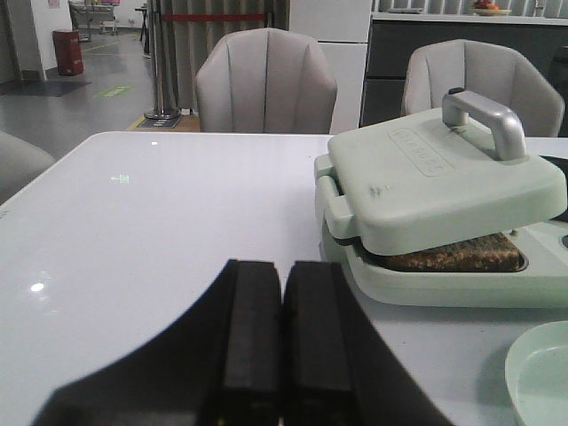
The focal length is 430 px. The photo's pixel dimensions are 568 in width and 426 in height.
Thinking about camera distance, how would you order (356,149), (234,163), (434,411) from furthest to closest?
1. (234,163)
2. (356,149)
3. (434,411)

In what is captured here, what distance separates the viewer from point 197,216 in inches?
22.21

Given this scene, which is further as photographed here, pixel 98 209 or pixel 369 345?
pixel 98 209

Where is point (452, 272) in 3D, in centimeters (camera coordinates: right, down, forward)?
(13.5, 6.4, 35.4)

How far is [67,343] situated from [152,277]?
0.101 metres

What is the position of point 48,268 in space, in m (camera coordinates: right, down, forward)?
(-0.240, 0.076, 0.446)

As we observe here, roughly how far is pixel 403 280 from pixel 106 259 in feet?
1.006

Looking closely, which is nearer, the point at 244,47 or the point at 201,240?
the point at 201,240

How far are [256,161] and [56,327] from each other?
1.492 feet

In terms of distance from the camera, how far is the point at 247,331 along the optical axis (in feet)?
0.274

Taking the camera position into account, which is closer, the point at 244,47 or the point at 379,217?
the point at 379,217

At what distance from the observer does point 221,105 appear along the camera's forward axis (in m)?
1.540

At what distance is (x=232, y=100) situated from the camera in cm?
157.6

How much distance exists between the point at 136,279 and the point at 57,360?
0.111 m

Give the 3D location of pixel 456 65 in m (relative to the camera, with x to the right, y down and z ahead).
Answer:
(0.534, -0.398, 1.362)

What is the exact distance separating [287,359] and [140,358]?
0.025m

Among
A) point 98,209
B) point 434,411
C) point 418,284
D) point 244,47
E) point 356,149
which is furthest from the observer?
point 244,47

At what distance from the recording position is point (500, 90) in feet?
4.403

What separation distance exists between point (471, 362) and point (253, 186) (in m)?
0.396

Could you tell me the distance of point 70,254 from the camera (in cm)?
47.1

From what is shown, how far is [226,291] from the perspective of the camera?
0.316 feet

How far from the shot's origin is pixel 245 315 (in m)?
0.088

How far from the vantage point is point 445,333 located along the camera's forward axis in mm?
371
